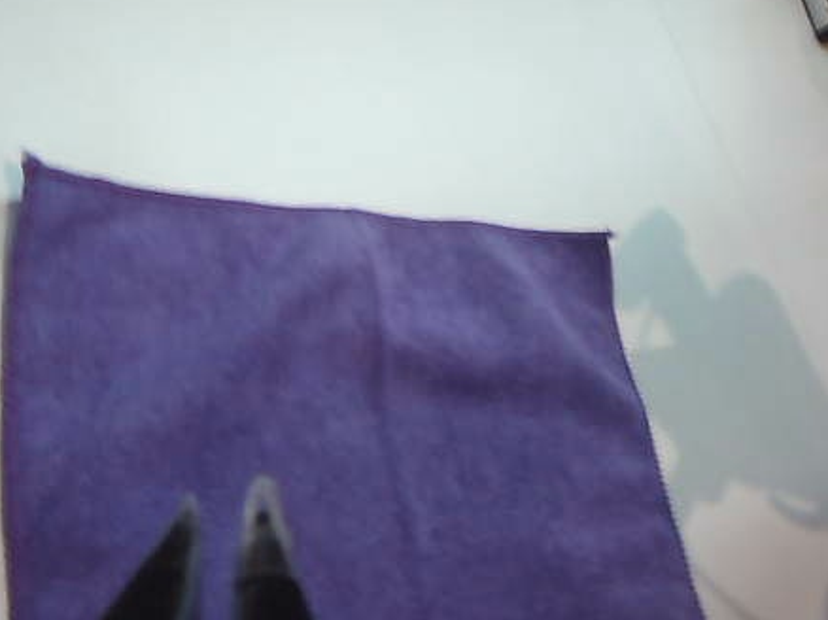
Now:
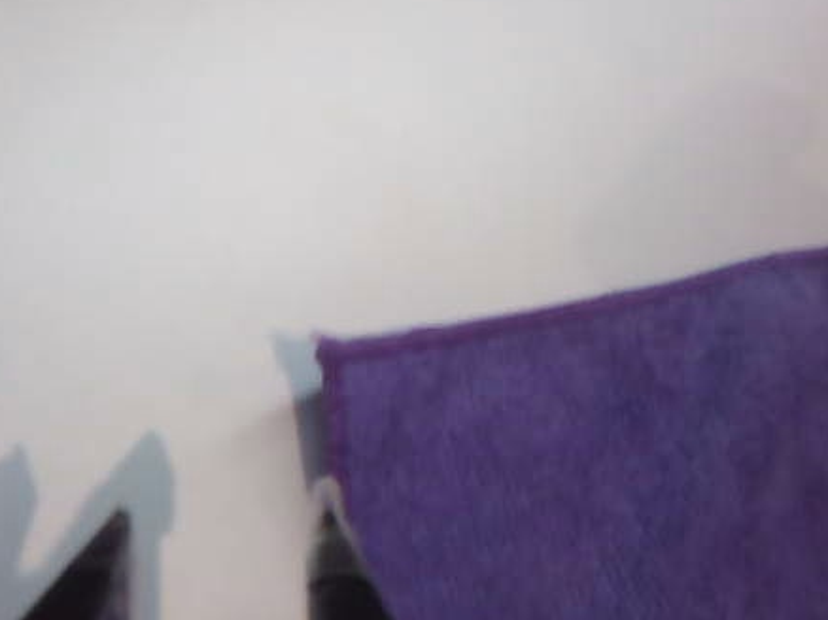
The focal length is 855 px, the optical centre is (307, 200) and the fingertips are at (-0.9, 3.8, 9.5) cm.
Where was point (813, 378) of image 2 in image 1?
[349, 275]
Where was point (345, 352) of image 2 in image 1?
[43, 170]
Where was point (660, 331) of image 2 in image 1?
[262, 228]
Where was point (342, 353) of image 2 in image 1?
[40, 169]
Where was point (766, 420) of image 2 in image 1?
[310, 288]
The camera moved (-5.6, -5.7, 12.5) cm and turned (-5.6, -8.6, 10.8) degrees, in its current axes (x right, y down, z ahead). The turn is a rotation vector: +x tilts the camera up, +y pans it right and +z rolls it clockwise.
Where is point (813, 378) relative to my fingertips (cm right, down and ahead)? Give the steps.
Same point in image 1: (349, 275)
Lens distortion: small
Corrected for the turn = (349, 275) rotated by (5.6, 8.6, -10.8) degrees = (484, 171)
Shift in x = 484 - 813 = -329 px
Pixels from centre = 484 - 307 = 177 px
Depth = (focal length × move right - pixels from centre × move ahead) / shift = (855 × (-5.6) - 177 × 12.5) / (-329) = (-4788 - 2212.5) / (-329) = -7000.5 / (-329) = 21.3 cm
Right of the camera = (x - centre x) × depth / focal length = (813 - 307) × 21.3 / 855 = 12.6 cm
Down from the camera = (y - centre y) × depth / focal length = (378 - 200) × 21.3 / 855 = 4.4 cm
From the fingertips = (right, down, depth) - fingertips = (12.6, 4.4, 21.3) - (-0.9, 3.8, 9.5) = (13.5, 0.6, 11.8) cm
Would closing now pinch that exact spot? no
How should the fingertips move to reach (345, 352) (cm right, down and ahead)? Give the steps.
Same point in image 1: (43, 170)
Lens distortion: small
Corrected for the turn = (43, 170) rotated by (5.6, 8.6, -10.8) degrees = (168, 126)
Shift in y = 126 - 352 = -226 px
Pixels from centre = 126 - 200 = -74 px
Depth = (focal length × move down - pixels from centre × move ahead) / shift = (855 × (-5.7) - (-74) × 12.5) / (-226) = (-4873.5 - (-925)) / (-226) = -3948.5 / (-226) = 17.5 cm
Right of the camera = (x - centre x) × depth / focal length = (345 - 307) × 17.5 / 855 = 0.8 cm
Down from the camera = (y - centre y) × depth / focal length = (352 - 200) × 17.5 / 855 = 3.1 cm
From the fingertips = (right, down, depth) - fingertips = (0.8, 3.1, 17.5) - (-0.9, 3.8, 9.5) = (1.7, -0.7, 8.0) cm
Would closing now pinch that exact spot? no
